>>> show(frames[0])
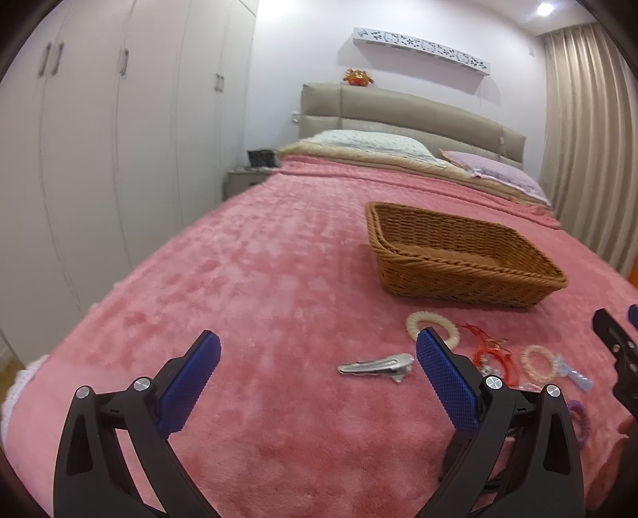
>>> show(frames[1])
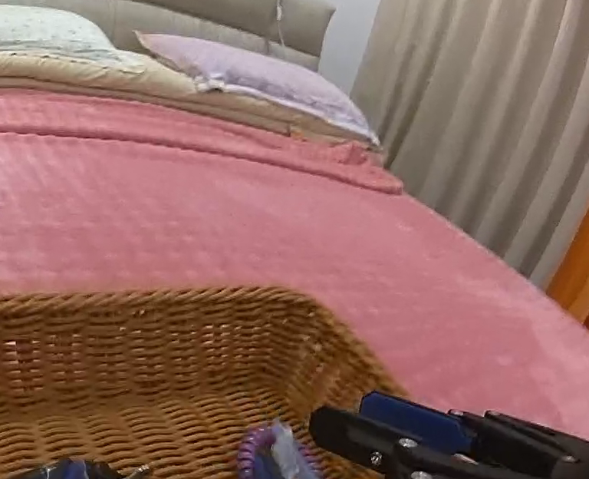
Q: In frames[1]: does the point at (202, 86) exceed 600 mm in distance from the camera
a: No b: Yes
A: b
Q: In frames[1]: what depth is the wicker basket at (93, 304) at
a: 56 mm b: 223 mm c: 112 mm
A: b
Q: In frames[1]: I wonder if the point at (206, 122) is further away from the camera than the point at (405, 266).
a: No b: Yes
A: b
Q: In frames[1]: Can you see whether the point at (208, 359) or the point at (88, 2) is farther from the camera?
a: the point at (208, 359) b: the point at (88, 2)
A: b
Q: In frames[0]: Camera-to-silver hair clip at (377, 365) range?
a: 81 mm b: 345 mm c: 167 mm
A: c
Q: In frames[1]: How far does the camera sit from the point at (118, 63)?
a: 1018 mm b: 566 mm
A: a
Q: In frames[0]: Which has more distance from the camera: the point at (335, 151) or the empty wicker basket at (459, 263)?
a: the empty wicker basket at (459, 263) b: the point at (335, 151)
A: b
